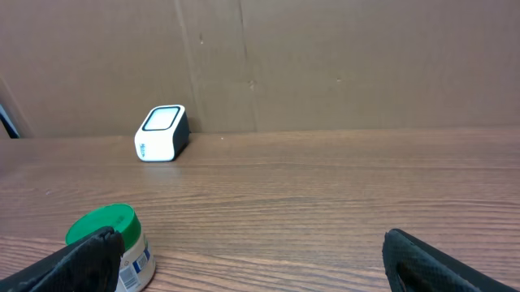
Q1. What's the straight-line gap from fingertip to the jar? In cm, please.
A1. 23.9

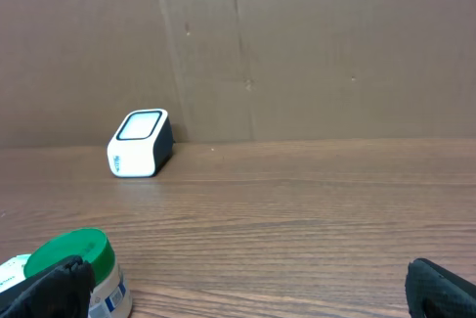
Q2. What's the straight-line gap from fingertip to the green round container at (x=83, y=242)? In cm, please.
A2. 24.0

